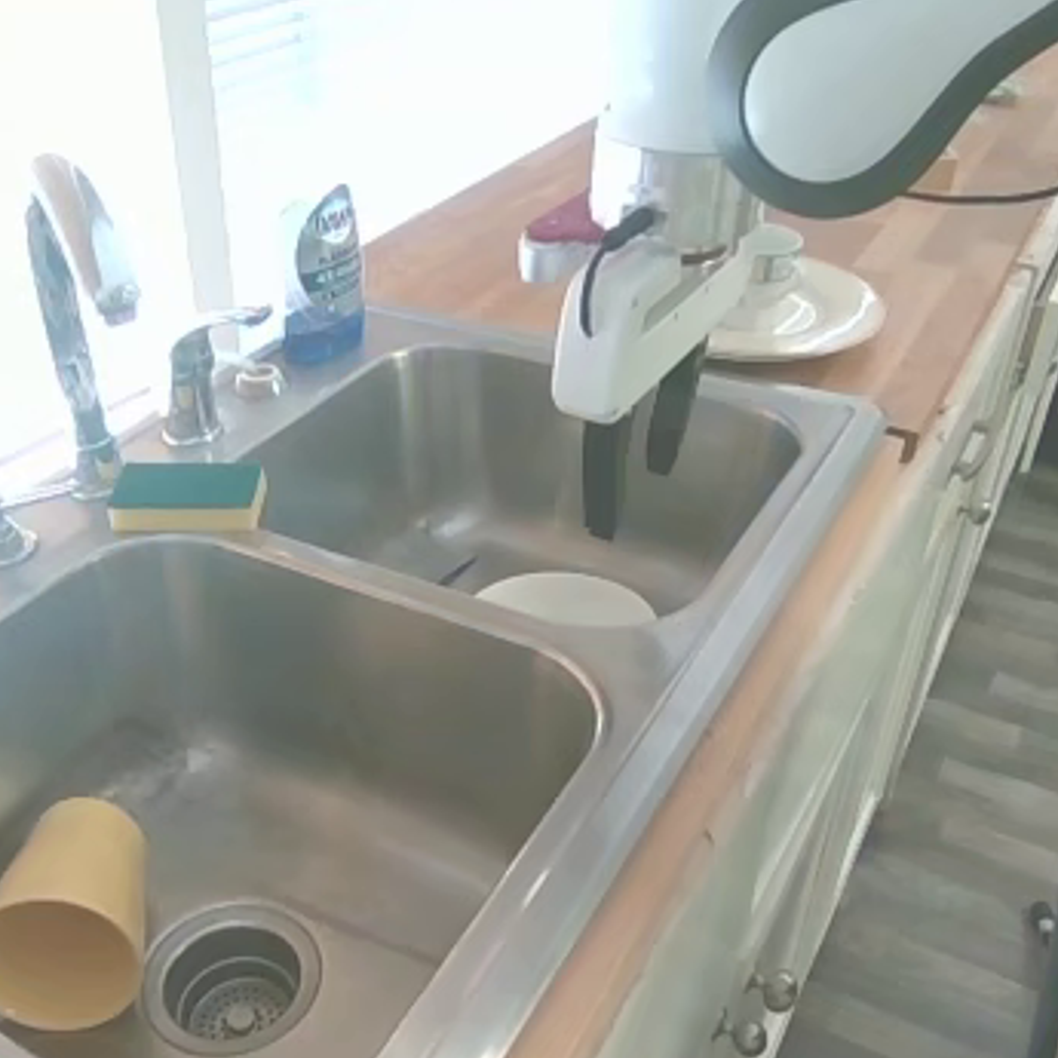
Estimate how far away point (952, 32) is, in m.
0.44
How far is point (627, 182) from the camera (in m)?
0.60
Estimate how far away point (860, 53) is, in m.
0.45
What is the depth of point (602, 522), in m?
0.70
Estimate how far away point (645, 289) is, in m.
0.60
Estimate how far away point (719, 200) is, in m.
0.60
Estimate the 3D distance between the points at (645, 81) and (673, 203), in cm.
5.9
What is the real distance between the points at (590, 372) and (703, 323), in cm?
12.9
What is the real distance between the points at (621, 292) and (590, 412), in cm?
6.3
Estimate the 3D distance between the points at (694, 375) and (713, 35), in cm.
22.5
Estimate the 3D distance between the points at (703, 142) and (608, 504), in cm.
20.5
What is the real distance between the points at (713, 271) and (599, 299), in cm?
13.2
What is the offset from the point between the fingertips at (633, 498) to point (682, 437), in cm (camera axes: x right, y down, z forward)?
3.2, -3.9, 0.9
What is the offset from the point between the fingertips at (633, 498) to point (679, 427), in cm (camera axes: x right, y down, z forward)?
3.0, -4.4, 0.5
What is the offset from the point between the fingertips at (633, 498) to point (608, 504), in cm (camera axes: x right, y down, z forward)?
-2.4, 0.6, -5.0
